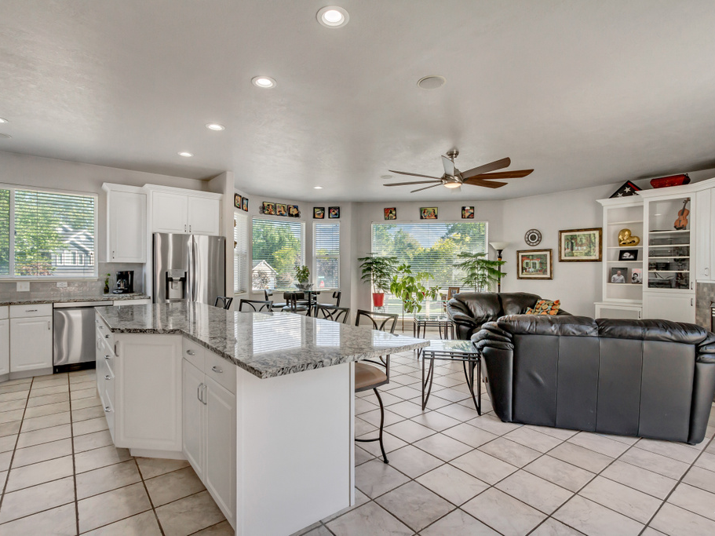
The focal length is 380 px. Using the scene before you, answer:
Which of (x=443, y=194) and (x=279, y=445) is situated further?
(x=443, y=194)

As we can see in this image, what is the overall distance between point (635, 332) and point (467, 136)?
2.28 metres

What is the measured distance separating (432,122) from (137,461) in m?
3.51

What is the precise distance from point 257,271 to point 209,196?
2.06 meters

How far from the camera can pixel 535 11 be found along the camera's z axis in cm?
199

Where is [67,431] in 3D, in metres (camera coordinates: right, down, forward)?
(-2.23, 1.25, 2.87)

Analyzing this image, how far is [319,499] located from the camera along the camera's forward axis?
6.14 ft

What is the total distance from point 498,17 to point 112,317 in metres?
3.21

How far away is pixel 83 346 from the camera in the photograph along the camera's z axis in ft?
14.8

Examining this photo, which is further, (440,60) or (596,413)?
(596,413)

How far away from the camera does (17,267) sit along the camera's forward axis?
4.45 m

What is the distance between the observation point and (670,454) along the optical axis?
2668 mm

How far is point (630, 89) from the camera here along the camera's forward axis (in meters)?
2.89

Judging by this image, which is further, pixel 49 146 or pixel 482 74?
pixel 49 146

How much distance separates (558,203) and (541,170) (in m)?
1.86

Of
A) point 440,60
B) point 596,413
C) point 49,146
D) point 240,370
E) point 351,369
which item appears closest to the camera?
point 240,370

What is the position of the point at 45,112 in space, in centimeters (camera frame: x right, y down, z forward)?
(-270, -134, 321)

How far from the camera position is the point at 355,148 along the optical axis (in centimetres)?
428

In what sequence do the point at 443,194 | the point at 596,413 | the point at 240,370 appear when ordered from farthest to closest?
the point at 443,194 → the point at 596,413 → the point at 240,370

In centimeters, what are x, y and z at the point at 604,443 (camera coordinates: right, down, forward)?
(180, 128, 282)

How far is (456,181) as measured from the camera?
13.3 ft

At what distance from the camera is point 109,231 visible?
189 inches

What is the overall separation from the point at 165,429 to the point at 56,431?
1.20 m
